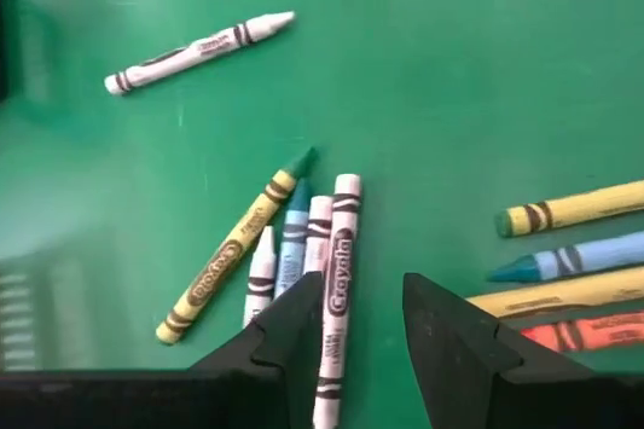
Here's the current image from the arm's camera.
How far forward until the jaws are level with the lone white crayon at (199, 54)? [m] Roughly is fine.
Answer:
approx. 0.09 m
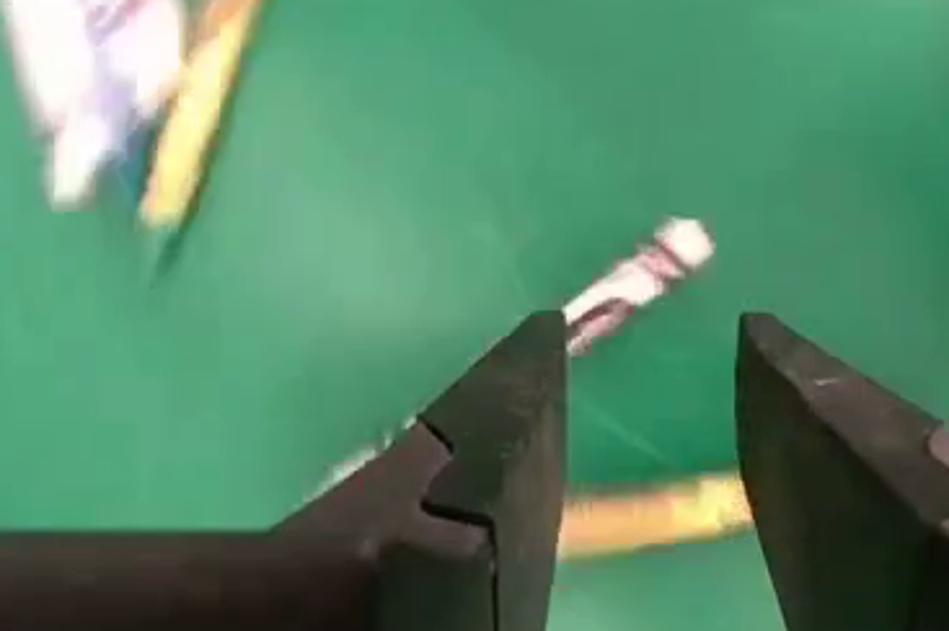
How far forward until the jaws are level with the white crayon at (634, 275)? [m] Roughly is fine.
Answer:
approx. 0.05 m
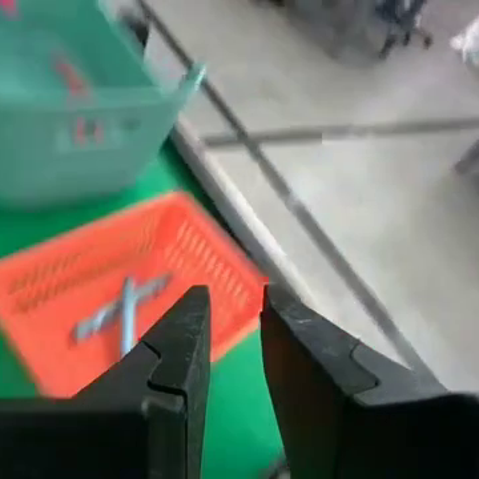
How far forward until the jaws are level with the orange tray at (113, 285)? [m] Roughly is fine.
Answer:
approx. 0.19 m
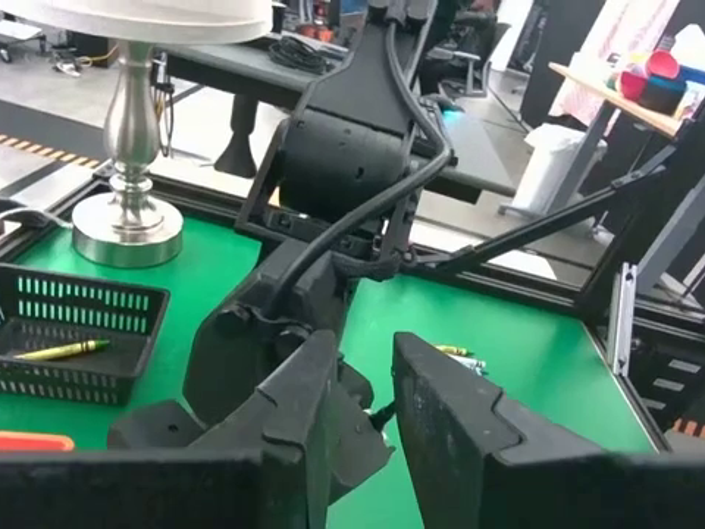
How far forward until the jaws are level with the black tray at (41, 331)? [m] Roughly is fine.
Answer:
approx. 0.29 m
